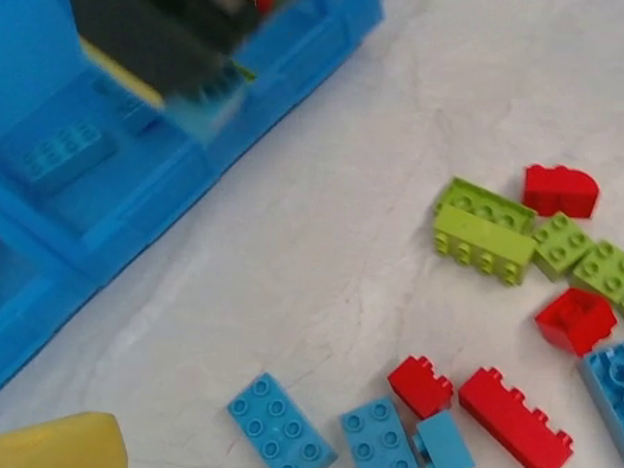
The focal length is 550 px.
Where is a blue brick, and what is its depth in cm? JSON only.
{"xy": [280, 433], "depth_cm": 30.9}
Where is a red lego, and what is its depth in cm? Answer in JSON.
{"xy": [518, 428], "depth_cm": 28.4}
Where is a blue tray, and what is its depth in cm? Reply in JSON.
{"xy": [70, 231], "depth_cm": 34.6}
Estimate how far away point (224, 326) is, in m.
0.37
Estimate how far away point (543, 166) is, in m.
0.40
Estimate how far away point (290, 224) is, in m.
0.40
